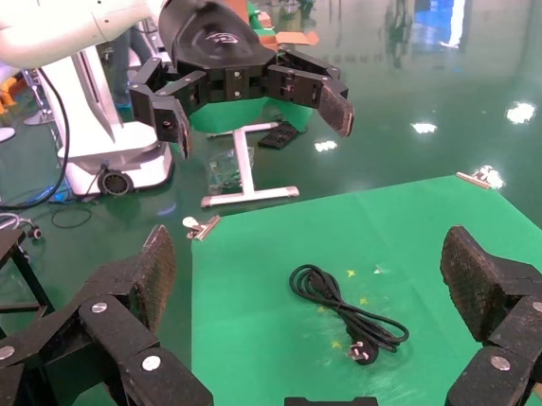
From the lens, the surface at x=197, y=272 is about 0.7 metres away.
In terms of distance to the camera, between the surface at x=195, y=344 and the surface at x=384, y=137 the larger belongs to the surface at x=384, y=137.
From the camera's viewpoint, the farther of the surface at x=126, y=165 and the surface at x=449, y=371 is the surface at x=126, y=165.
The vector from the surface at x=197, y=272 to the surface at x=126, y=165 has a length of 1.7 metres.
From where the picture was taken, the surface at x=267, y=126 is about 2.9 metres away.
In this image, the depth of the surface at x=278, y=129 is roughly 2.7 metres.
distance from the surface at x=267, y=126 to the surface at x=278, y=129 is roughly 0.2 metres
